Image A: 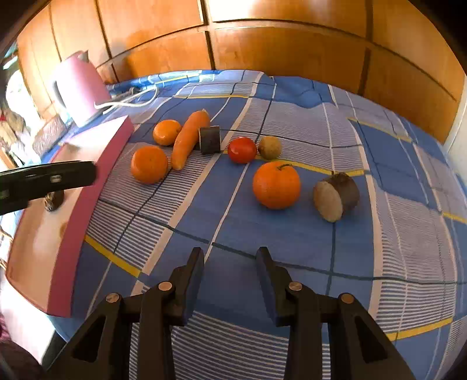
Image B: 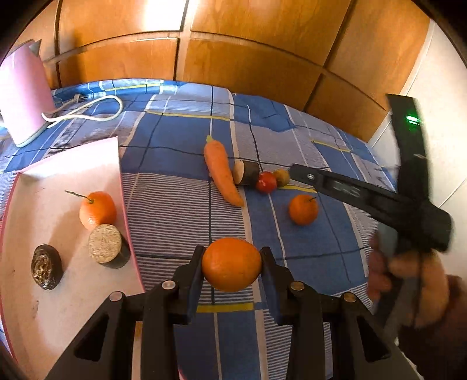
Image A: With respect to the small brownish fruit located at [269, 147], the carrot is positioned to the left in the frame.
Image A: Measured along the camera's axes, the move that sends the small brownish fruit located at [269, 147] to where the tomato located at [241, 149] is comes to 29 millimetres left, 4 millimetres down and 1 millimetre back.
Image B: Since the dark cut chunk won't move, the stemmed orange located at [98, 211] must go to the right in the image to meet it.
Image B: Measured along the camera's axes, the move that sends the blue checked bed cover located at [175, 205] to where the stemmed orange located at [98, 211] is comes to 59 millimetres left, 5 millimetres down and 63 millimetres back.
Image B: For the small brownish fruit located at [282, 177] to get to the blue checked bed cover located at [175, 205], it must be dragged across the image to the left.
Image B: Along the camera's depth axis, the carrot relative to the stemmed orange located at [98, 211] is farther.
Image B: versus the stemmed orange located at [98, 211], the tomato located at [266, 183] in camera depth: farther
